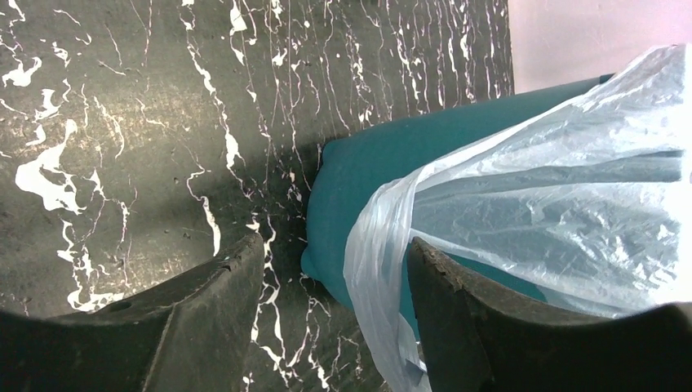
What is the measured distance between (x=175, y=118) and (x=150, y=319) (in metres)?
0.237

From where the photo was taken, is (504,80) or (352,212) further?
(504,80)

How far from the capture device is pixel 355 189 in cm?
28.5

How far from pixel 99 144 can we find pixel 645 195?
11.67 inches

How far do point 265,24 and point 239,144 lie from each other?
11.4 centimetres

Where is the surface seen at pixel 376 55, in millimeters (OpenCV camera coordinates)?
(46, -176, 433)

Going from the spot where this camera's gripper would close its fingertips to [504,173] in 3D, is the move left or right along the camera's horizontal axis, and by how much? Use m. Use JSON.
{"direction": "right", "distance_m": 0.077}

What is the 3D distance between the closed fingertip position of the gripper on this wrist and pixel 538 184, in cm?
9.4

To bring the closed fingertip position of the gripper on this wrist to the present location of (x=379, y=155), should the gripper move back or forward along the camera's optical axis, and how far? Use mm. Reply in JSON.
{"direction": "forward", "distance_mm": 134}

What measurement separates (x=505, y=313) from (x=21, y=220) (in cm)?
25.7

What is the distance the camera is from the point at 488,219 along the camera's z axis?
161mm

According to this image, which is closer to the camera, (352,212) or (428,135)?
(428,135)

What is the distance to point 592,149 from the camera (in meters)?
0.147

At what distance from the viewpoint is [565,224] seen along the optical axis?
0.484 feet

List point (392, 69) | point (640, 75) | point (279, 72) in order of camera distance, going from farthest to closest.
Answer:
point (392, 69), point (279, 72), point (640, 75)

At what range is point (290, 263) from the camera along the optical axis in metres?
0.348

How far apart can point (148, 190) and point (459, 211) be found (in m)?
0.213

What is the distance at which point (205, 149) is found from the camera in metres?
0.282

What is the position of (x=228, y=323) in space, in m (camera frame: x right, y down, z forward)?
(-0.032, 0.036, 0.101)

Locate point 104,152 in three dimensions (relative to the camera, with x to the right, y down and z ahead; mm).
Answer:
(-156, -31, 232)

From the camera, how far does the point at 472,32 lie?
0.623 metres

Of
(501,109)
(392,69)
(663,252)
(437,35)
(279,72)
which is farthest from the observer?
(437,35)

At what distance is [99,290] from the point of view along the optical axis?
0.232 m

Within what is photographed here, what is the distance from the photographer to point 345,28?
39.1cm

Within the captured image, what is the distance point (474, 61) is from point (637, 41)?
12.69 inches

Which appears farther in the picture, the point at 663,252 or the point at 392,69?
the point at 392,69

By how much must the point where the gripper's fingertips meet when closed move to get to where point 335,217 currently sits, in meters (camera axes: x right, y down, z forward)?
(-0.001, -0.003, 0.143)
